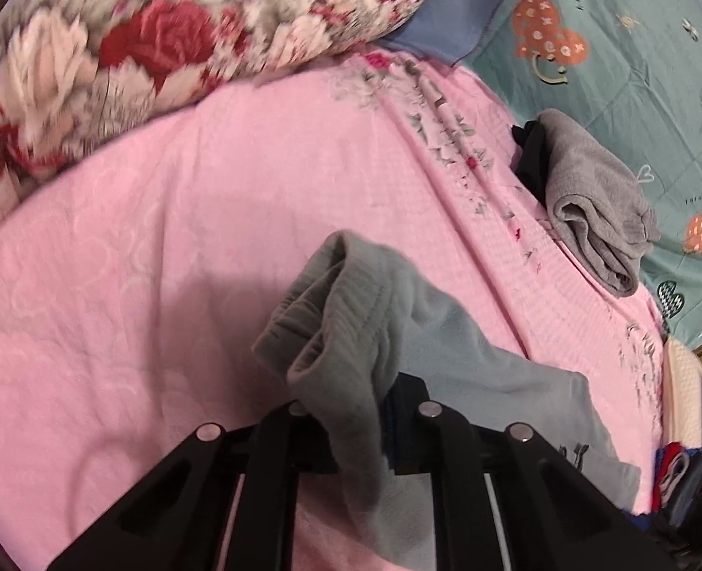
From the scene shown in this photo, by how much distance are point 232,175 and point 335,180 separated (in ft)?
0.226

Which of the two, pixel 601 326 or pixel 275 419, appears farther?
pixel 601 326

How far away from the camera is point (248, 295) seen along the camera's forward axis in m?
0.133

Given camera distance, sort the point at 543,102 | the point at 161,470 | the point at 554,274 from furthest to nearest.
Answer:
1. the point at 543,102
2. the point at 554,274
3. the point at 161,470

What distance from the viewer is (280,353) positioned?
99 mm

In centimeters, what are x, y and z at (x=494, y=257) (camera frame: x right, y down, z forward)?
(12.3, -2.3, 23.4)

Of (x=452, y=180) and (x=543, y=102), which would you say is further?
(x=543, y=102)

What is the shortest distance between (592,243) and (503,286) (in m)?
0.222

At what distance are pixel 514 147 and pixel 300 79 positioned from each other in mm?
315

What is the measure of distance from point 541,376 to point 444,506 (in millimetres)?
187

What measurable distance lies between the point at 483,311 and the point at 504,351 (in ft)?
0.108

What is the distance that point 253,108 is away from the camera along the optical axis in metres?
0.191

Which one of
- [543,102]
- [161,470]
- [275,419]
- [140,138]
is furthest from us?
[543,102]

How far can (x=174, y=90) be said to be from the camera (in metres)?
0.137

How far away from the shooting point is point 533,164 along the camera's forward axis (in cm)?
29.9

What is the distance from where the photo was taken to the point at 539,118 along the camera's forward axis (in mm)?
348

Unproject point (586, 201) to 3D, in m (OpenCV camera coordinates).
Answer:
(0.266, -0.093, 0.250)

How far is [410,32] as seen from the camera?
34.0 cm

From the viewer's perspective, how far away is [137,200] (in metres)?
0.120

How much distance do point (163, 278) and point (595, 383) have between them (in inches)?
15.36

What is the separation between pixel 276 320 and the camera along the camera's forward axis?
100 millimetres

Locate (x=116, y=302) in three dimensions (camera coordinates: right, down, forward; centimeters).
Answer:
(-10.3, 0.8, 10.1)

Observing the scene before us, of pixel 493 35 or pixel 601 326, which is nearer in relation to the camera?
pixel 601 326
